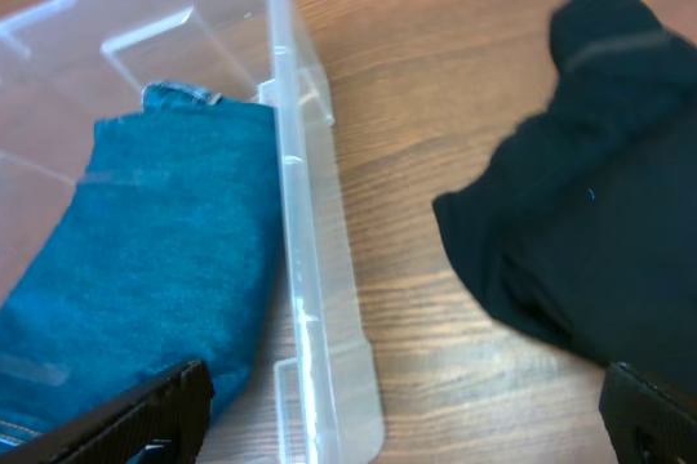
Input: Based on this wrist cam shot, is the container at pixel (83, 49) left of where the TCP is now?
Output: Yep.
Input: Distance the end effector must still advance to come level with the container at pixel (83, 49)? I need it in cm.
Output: 30.9 centimetres.
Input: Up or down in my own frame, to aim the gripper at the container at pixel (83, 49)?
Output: Up.
